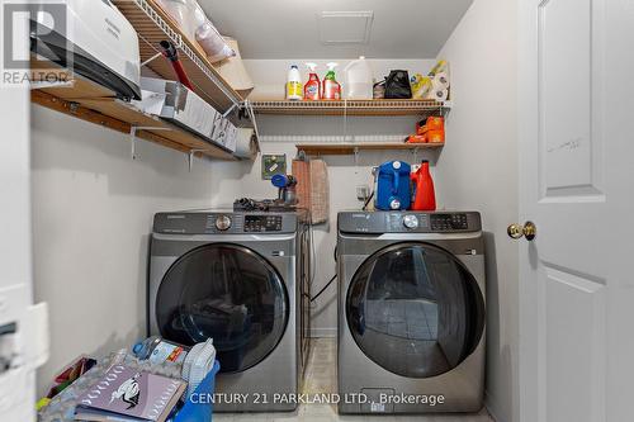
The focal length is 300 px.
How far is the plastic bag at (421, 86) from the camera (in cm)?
223.4
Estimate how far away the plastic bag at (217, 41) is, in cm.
163.6
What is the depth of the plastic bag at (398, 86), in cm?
222.9
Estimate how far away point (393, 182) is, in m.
1.862
